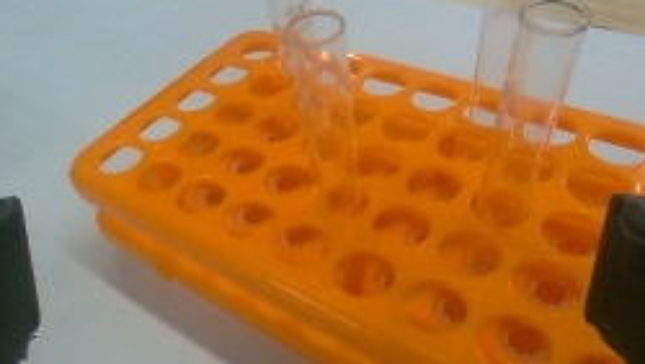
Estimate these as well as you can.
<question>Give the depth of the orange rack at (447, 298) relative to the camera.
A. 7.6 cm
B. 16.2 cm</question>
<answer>B</answer>
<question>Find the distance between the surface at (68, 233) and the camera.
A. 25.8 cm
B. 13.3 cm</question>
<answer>A</answer>
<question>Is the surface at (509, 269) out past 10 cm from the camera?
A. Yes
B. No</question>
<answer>A</answer>
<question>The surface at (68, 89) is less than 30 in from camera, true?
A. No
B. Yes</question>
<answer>B</answer>
